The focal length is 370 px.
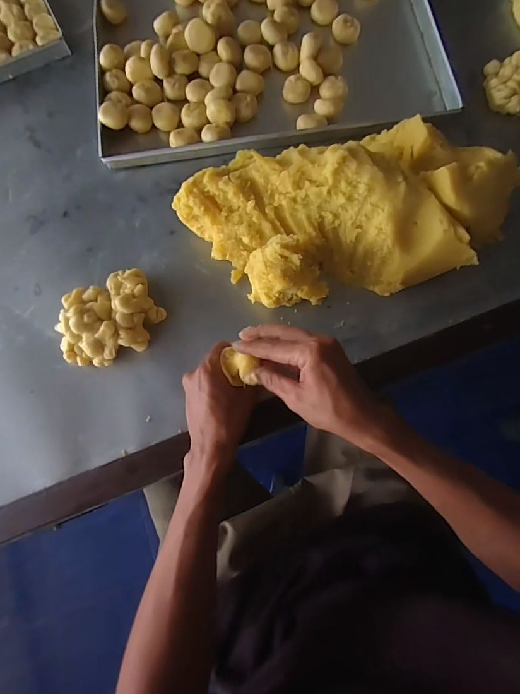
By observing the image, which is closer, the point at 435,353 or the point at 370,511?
the point at 370,511

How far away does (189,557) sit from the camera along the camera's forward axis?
345 millimetres

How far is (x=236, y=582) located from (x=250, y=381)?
282mm

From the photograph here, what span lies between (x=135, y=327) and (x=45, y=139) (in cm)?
34.1

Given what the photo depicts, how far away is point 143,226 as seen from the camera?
0.509 m

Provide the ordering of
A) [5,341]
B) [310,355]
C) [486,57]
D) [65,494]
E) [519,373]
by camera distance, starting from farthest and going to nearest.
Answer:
[519,373]
[486,57]
[5,341]
[65,494]
[310,355]

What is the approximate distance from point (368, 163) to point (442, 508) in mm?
356

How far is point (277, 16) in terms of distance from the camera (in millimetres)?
544

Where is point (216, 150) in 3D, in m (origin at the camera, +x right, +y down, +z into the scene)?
(-0.061, -0.276, 0.505)

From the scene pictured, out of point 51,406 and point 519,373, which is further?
point 519,373

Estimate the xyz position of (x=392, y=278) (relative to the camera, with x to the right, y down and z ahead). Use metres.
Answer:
(0.163, -0.085, 0.452)

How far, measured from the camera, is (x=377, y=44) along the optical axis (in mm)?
599

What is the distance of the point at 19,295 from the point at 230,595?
47.0 cm

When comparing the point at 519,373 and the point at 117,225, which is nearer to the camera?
the point at 117,225

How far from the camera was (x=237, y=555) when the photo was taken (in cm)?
49.4

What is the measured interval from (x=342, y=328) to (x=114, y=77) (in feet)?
1.644

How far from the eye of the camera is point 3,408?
459 millimetres

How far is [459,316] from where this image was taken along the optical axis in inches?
18.00

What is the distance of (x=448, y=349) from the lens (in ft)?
3.901

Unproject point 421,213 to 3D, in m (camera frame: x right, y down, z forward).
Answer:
(0.187, -0.155, 0.420)

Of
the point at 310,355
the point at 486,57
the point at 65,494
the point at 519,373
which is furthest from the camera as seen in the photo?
the point at 519,373

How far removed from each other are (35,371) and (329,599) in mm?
447

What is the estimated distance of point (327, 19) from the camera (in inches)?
21.55
